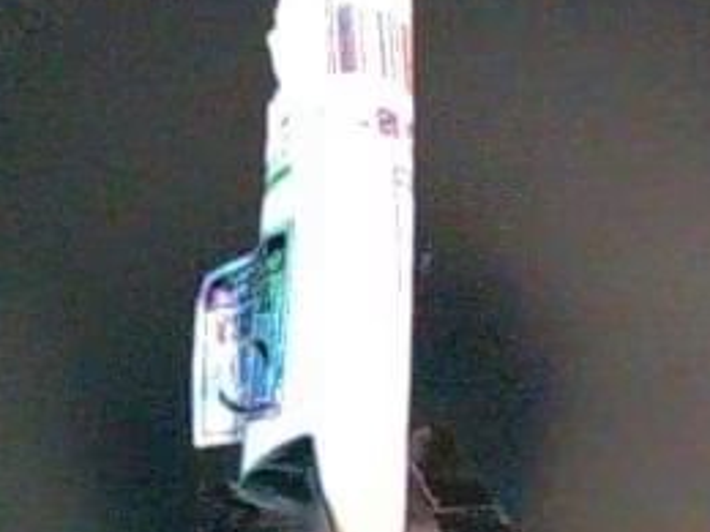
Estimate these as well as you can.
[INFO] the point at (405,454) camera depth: 3.6 inches
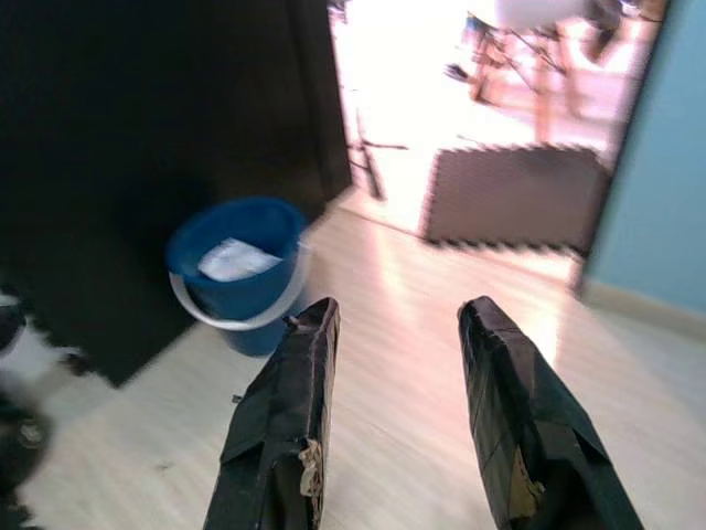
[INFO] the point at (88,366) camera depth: 39.3 inches
